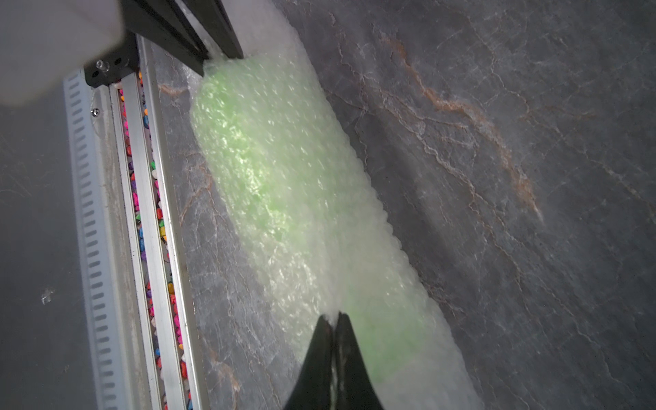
Does the gap between the lens and point (60,312) exceed 17 cm?
(A) Yes
(B) No
Answer: A
For this image, is the camera closer to point (364,35) or not, when compared with point (474,317)?
(A) No
(B) Yes
Answer: A
Report the depth value at point (60,87).
(A) 13.5 cm
(B) 20.0 cm
(C) 29.6 cm
Answer: C
